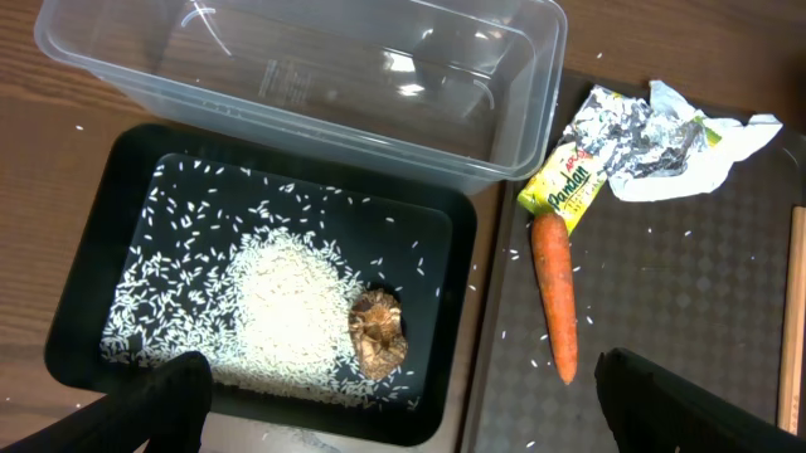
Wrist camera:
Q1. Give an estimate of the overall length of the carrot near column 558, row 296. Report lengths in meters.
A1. 0.134 m.

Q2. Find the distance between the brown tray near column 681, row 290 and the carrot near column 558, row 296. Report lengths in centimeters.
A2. 12.5 cm.

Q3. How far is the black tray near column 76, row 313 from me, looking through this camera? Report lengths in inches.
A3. 11.1 in.

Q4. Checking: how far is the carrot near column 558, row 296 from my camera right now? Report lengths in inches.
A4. 12.6 in.

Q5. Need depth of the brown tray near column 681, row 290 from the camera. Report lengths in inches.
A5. 13.9 in.

